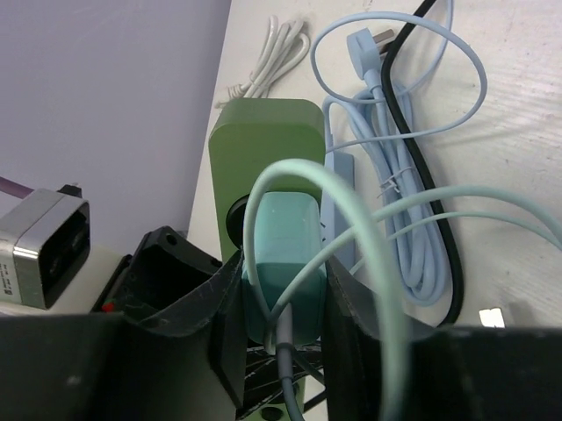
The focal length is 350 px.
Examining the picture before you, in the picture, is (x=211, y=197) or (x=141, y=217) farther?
(x=141, y=217)

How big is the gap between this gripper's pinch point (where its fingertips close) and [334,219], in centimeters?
15.3

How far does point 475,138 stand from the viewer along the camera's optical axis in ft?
0.745

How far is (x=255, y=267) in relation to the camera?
0.109m

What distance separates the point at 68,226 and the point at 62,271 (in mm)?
23

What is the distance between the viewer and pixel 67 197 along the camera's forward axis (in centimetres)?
16.2

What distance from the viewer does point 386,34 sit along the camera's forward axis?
280mm

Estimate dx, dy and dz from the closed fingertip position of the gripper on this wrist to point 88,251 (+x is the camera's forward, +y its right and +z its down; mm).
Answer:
(35, -106, 1)

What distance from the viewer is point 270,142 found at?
0.427 ft

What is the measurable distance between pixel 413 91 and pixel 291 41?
0.168 m

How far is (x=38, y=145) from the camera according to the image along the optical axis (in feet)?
1.656

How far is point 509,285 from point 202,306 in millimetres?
202

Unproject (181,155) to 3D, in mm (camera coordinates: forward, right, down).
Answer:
(626, -194, -110)

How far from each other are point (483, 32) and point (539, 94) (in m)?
0.058

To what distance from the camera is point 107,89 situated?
520mm

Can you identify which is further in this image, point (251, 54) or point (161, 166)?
point (161, 166)

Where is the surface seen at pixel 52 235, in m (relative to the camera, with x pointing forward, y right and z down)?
(0.143, -0.099, 0.008)

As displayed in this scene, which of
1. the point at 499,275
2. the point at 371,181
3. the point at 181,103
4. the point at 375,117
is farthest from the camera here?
the point at 181,103

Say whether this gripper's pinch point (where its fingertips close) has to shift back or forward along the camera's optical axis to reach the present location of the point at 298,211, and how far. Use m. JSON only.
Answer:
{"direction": "back", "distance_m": 0.018}

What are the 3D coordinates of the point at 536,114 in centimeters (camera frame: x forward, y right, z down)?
(19.9, 14.5, -5.9)

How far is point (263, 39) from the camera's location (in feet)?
1.444

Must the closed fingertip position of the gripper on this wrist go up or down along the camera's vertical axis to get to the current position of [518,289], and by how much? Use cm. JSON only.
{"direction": "down", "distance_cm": 2.7}

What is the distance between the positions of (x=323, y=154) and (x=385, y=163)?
13.7cm

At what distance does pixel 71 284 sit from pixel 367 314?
0.157 m

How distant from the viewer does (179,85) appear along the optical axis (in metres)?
0.572

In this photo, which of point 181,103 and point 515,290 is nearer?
point 515,290

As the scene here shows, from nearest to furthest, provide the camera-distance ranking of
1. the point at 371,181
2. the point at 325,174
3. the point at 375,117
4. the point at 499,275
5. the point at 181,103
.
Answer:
1. the point at 325,174
2. the point at 499,275
3. the point at 375,117
4. the point at 371,181
5. the point at 181,103
